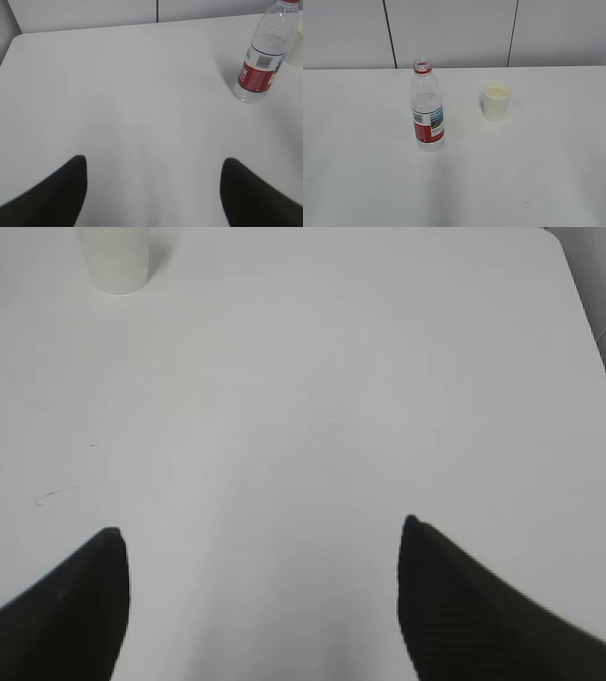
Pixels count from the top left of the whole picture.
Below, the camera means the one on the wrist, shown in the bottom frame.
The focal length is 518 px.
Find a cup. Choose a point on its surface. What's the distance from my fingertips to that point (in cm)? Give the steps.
Where the fingertips would meet: at (264, 557), depth: about 12.1 cm
Cup: at (113, 251), depth: about 44.8 cm
Forward = object depth - fingertip depth = 44.8 - 12.1 = 32.7 cm
Right of the fingertips: about -13.2 cm
Down from the fingertips: about -19.4 cm
Distance = sqrt(forward^2 + right^2 + down^2) = sqrt(32.7^2 + (-13.2)^2 + (-19.4)^2) = 40.2 cm
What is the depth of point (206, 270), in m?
0.527
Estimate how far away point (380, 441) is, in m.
0.423
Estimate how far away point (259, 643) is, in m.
0.319
